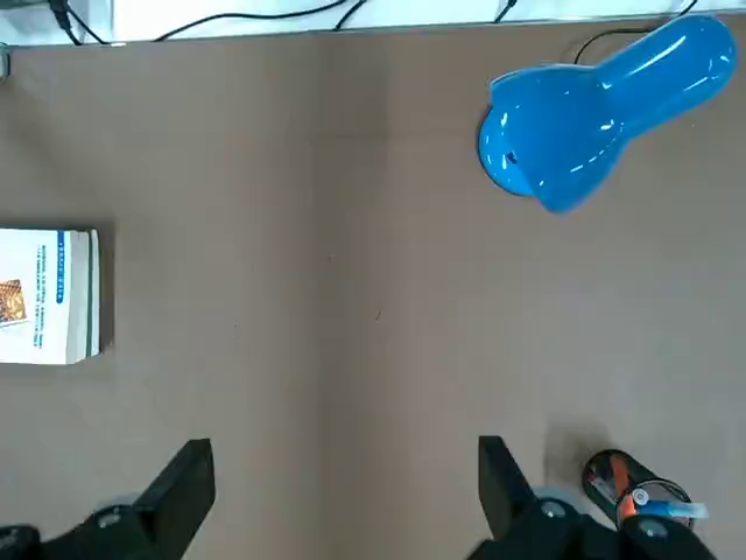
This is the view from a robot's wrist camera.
- TCP to the blue lamp located at 561,121 along tool axis: 14.6 centimetres.
- left-right and up-down from the gripper's centerline to the blue lamp located at 561,121: 12.6 centimetres right, then 14.0 centimetres up.
